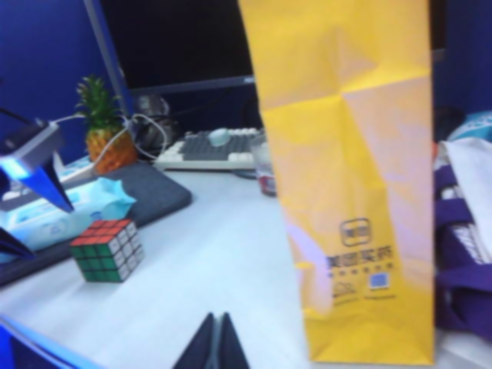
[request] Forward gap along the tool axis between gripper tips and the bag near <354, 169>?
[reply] The gripper's remaining advance to be level with the bag near <354, 169> is 5.1in.
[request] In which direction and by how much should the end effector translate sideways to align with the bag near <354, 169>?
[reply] The left/right displacement of the bag near <354, 169> relative to the tool tip is 2.8in right.
